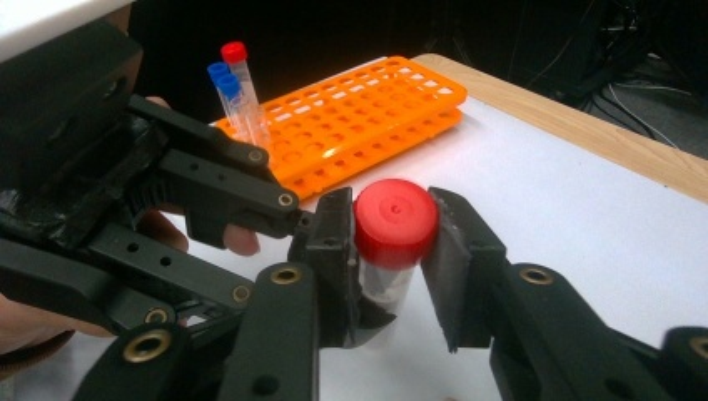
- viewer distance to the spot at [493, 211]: 31.3cm.
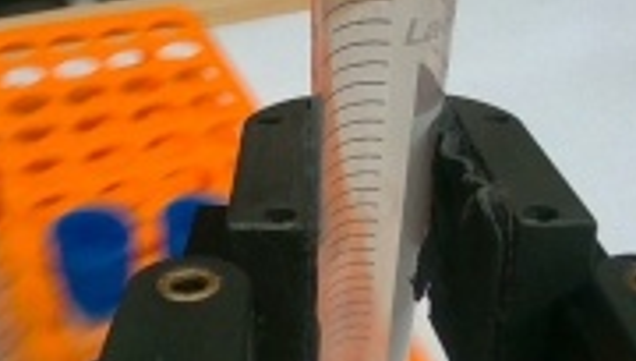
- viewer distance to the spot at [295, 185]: 8.2cm.
